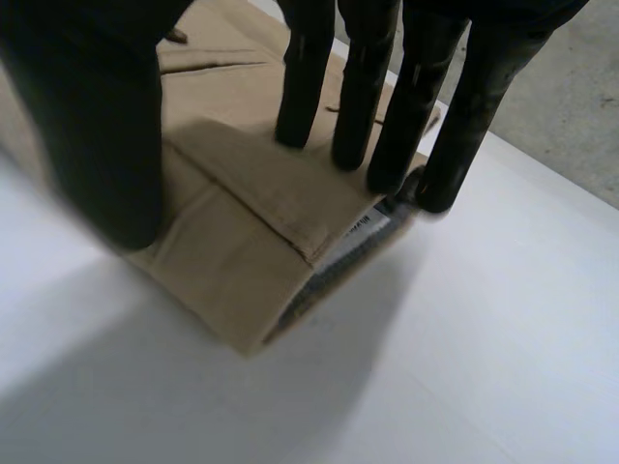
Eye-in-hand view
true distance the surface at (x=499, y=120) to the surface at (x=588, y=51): 12.9cm
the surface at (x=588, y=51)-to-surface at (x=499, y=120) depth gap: 7.7cm
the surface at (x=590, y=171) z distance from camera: 54.2cm
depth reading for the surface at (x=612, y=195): 53.9cm
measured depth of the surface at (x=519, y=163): 51.3cm
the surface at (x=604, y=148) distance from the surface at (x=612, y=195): 7.0cm
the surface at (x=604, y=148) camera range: 52.4cm
